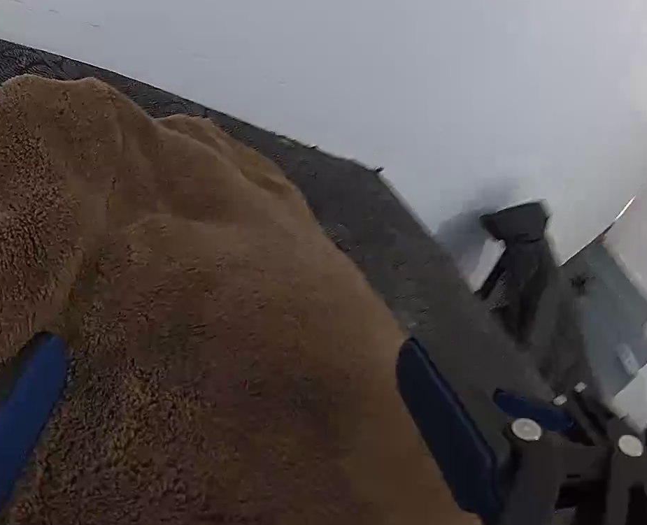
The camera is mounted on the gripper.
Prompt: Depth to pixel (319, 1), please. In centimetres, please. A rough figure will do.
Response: 48 centimetres

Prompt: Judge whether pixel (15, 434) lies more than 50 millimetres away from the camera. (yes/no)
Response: Yes

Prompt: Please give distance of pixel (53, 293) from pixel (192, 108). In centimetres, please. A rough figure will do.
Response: 42 centimetres

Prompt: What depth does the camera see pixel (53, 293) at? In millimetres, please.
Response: 103 millimetres

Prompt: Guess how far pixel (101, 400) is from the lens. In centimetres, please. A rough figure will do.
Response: 10 centimetres

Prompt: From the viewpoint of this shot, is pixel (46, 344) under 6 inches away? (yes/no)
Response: Yes

